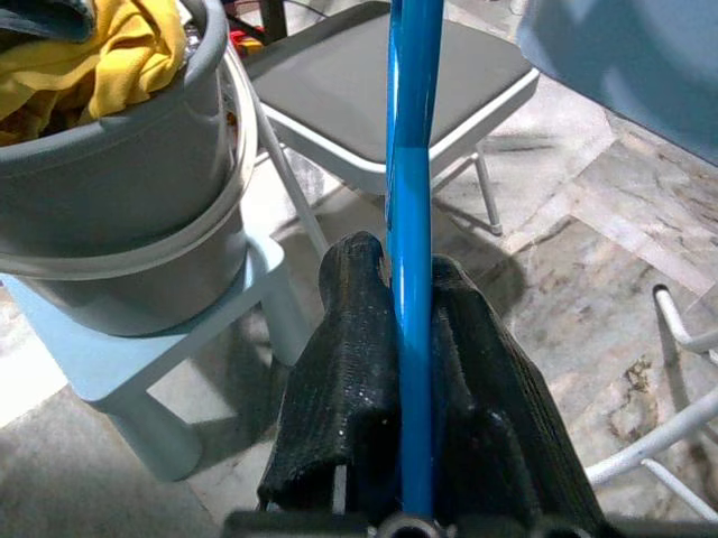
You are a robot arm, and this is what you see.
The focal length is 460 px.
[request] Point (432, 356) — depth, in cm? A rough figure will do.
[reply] About 7 centimetres from the camera.
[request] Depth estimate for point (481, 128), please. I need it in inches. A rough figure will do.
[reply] That's 24 inches.
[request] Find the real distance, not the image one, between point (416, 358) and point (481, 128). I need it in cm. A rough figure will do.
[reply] Roughly 60 centimetres.
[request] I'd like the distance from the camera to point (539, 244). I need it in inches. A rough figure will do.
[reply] Close to 39 inches.
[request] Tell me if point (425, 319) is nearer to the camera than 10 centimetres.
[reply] Yes.
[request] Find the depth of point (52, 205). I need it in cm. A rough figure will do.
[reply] It's 33 centimetres away.
